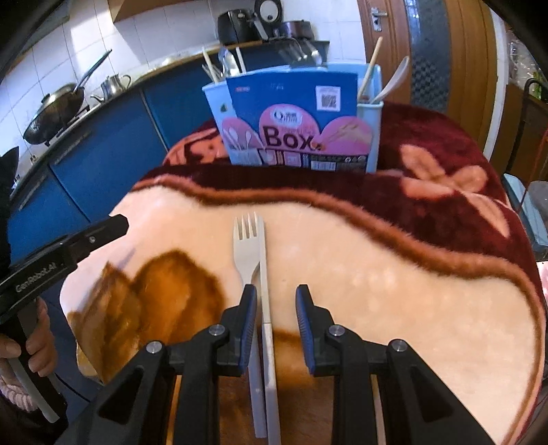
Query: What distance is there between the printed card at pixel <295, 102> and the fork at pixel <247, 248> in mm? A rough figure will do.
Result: 131
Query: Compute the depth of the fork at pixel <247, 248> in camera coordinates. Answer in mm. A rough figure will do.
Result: 161
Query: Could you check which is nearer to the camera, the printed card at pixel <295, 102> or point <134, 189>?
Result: printed card at pixel <295, 102>
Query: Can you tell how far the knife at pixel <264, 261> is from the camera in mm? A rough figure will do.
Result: 148
